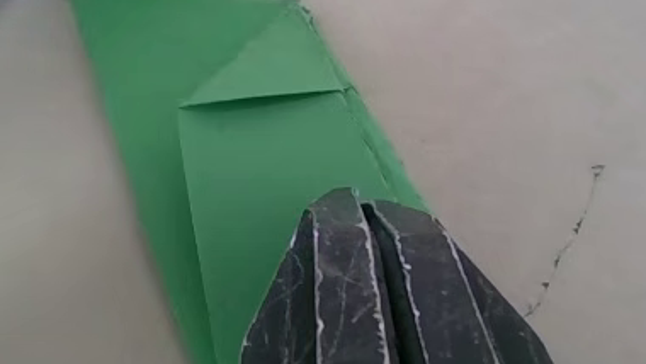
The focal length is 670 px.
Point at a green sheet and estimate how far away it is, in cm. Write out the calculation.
Pixel: (238, 121)
Edge pixels: (141, 217), (381, 134)
Apparent span = sqrt((381 - 141)**2 + (217 - 134)**2) = 254 px
Actual span ~ 4.5 cm
Depth = focal length * actual span / apparent span = 670 * 4.5 / 254 = 11.9 cm
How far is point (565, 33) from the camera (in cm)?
13.0
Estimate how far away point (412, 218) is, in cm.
8.5
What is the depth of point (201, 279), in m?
0.105
